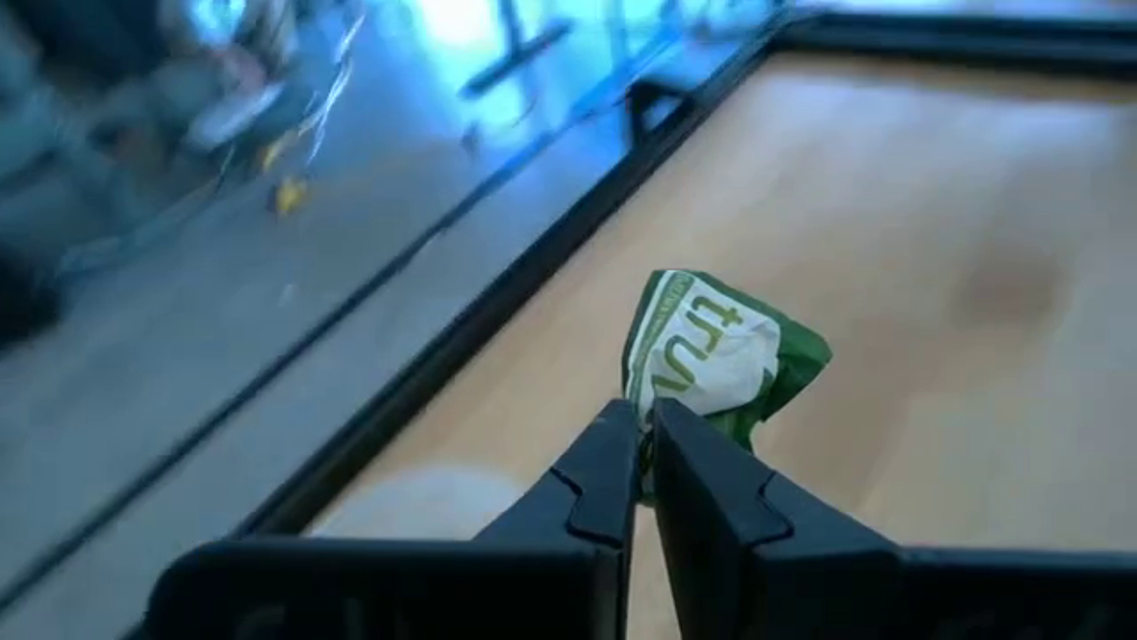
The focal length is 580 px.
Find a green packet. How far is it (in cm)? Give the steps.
Position in the image: (720, 354)
Opposite edges: (632, 325), (788, 403)
Span in pixels = √((788 - 632)² + (403 - 325)²) = 174 px
Actual span ≈ 3.6 cm
Depth = focal length × actual span / span in pixels = 580 × 3.6 / 174 = 12.0 cm
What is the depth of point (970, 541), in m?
0.251
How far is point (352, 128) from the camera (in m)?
2.806
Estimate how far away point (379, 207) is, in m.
2.244
